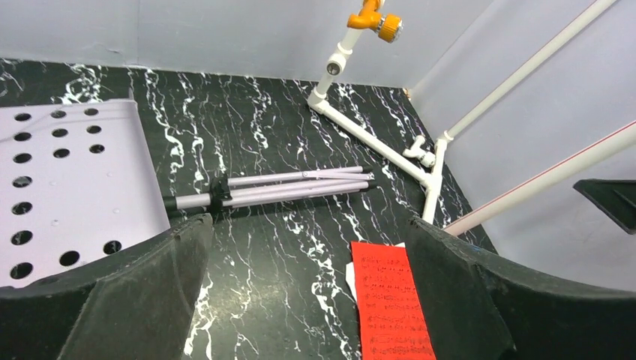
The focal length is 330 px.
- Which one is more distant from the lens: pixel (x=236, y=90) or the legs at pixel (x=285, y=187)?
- pixel (x=236, y=90)
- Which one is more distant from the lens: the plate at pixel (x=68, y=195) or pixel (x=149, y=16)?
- pixel (x=149, y=16)
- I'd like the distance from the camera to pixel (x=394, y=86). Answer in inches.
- approx. 39.5 inches
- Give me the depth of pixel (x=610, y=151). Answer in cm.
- approx. 41.4 centimeters
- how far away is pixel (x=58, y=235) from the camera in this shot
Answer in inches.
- approx. 14.9 inches
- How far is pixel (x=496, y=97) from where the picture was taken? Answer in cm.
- approx. 79.4 centimeters
